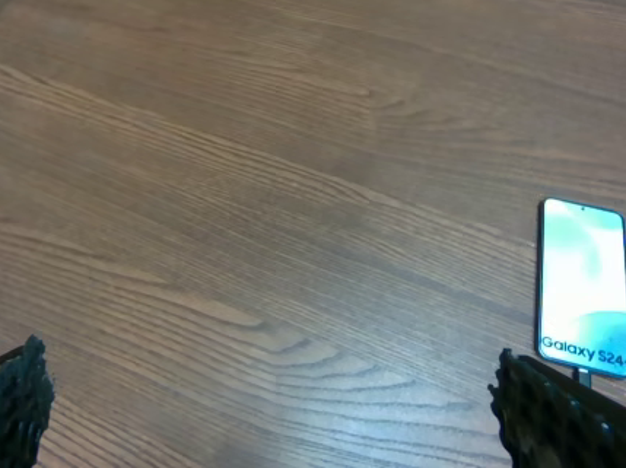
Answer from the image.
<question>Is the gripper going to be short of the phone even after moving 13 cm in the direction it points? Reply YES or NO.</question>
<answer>YES</answer>
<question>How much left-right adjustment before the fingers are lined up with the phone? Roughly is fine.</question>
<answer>27 cm right</answer>
